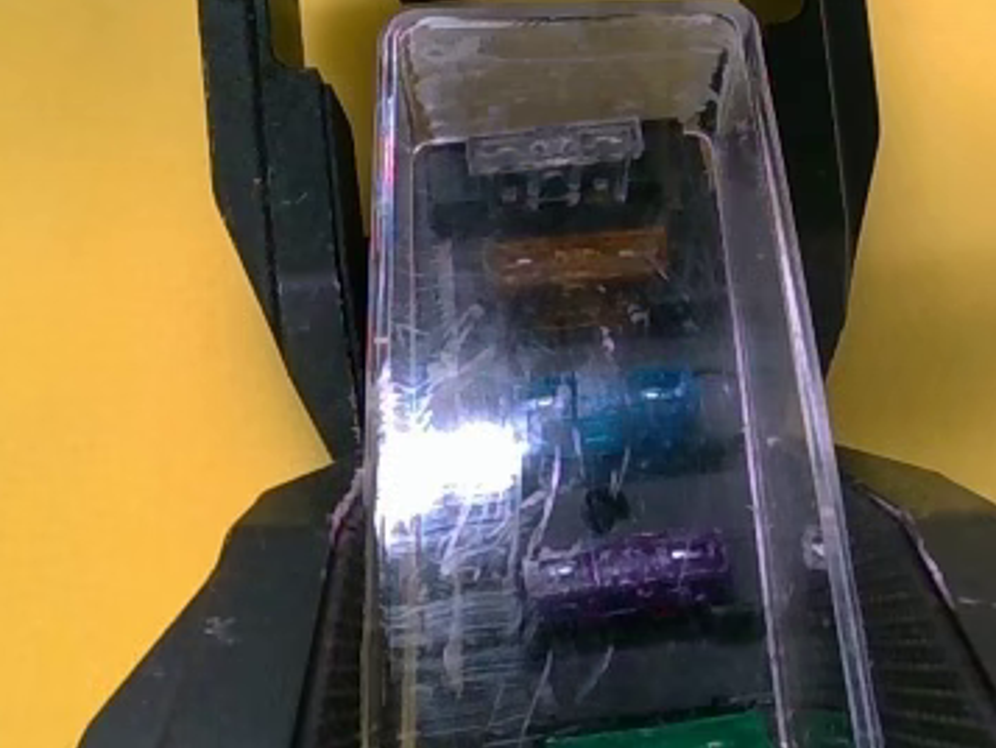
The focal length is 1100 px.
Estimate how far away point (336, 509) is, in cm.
8.3
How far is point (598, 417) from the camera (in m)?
0.096
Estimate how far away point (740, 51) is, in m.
0.106
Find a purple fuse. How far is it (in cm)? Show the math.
Position in the image: (640, 573)
Edge pixels: (525, 593), (726, 561)
Size in the image = √((726 - 525)² + (593 - 561)²) = 204 px
Real size ≈ 1.7 cm
Distance = focal length · real size / size in the image = 1100 · 1.7 / 204 = 9.2 cm
